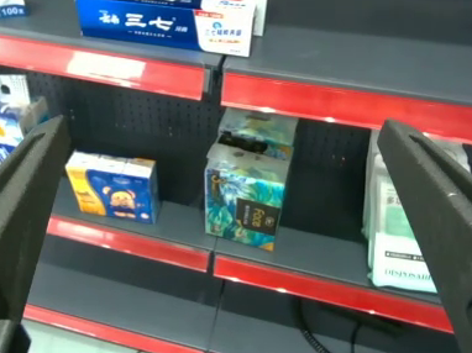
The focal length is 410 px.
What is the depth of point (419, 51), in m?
0.521
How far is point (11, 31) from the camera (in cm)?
54.3
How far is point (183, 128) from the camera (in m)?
0.965
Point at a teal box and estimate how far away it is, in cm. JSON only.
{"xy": [244, 174], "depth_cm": 64.9}
